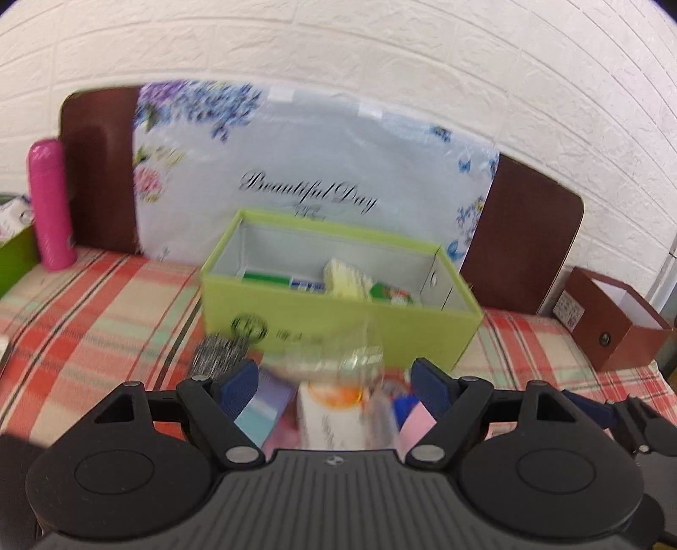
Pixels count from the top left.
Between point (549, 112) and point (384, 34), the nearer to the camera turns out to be point (384, 34).
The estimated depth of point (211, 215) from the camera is 0.390 m.
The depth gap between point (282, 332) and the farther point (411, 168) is 0.071 m.
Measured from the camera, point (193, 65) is 0.296 m away.
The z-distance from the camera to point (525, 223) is 0.413 m.
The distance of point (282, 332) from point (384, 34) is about 0.370 m.
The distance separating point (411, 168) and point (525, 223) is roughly 0.209 m.
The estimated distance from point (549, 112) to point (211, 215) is 0.516 m.
